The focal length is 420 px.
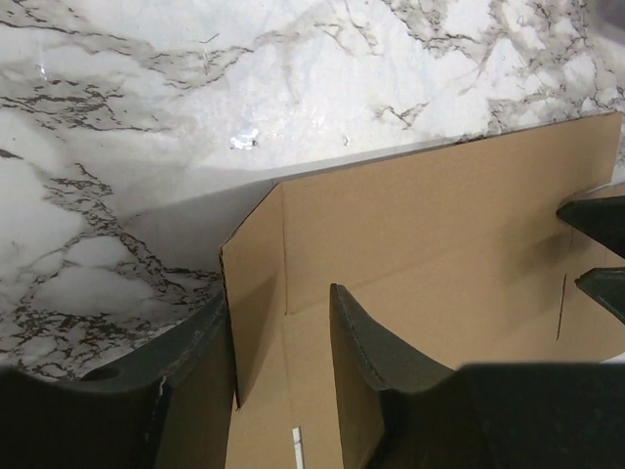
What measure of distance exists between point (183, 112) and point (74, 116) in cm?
3.3

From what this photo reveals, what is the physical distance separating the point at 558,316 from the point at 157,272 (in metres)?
0.325

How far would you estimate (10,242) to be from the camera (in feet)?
0.394

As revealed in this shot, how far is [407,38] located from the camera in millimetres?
191

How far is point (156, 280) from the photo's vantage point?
0.483ft

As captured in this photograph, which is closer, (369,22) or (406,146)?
(369,22)

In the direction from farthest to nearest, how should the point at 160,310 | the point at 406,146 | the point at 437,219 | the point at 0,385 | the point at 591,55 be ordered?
the point at 591,55 > the point at 437,219 > the point at 406,146 > the point at 160,310 > the point at 0,385

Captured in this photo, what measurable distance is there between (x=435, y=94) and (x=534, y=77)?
91 mm

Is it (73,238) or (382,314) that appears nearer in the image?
(73,238)

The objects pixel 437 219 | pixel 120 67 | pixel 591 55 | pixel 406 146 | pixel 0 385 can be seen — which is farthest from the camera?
pixel 591 55

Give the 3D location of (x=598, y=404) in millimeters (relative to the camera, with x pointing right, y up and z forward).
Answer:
(22, -13, 33)

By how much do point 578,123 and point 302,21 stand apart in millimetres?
230

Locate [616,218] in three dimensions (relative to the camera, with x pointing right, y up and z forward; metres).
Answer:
(0.209, 0.011, 0.292)

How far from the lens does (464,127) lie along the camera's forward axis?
22.7 centimetres

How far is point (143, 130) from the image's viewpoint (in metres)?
0.135

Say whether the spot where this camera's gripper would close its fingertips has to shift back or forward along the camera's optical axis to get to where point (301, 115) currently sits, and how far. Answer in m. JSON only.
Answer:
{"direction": "forward", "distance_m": 0.019}

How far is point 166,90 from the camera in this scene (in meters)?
0.137

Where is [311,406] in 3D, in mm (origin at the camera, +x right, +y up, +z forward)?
(-1, -82, 201)

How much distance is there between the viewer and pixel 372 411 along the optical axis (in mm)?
62

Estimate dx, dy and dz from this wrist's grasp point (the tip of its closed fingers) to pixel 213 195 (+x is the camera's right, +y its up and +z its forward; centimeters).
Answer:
(-2.6, 3.4, 0.4)

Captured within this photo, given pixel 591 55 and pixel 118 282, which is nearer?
pixel 118 282

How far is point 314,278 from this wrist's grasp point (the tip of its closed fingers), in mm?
40

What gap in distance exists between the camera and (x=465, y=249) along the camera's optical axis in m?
0.251

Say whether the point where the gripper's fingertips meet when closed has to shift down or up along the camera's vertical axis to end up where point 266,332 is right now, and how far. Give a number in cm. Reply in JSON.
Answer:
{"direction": "down", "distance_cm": 2.0}

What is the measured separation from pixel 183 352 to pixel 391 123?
148 millimetres

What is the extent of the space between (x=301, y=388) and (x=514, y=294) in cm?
17.9

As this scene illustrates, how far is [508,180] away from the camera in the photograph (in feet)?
0.856
